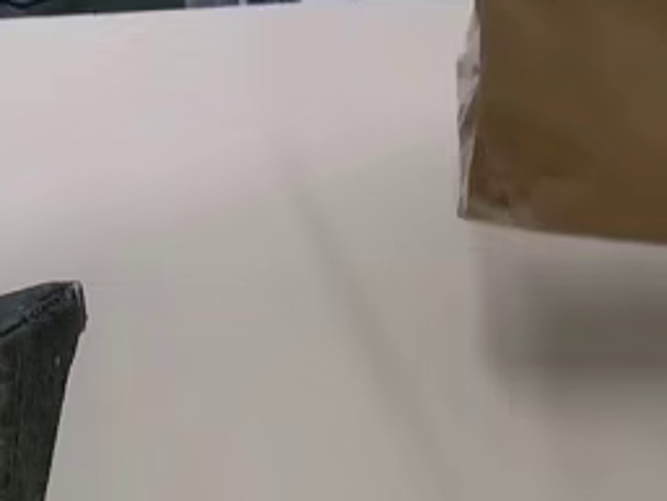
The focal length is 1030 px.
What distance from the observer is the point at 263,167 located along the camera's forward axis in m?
0.511

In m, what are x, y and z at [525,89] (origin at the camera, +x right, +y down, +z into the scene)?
(0.062, -0.052, 0.326)

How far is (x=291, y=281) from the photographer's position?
1.395ft

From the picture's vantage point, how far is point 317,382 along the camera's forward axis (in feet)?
1.211

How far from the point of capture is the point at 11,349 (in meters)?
0.084

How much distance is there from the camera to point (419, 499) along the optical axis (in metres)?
0.323

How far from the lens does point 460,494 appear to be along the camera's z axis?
0.324 m

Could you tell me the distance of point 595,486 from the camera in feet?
1.072

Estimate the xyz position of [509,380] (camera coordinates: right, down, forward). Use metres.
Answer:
(0.064, 0.047, 0.370)

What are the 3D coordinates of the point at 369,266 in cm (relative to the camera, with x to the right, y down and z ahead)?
(1.5, 0.6, 43.5)

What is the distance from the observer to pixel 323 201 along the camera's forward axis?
0.481m

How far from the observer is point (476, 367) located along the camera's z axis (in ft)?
1.234
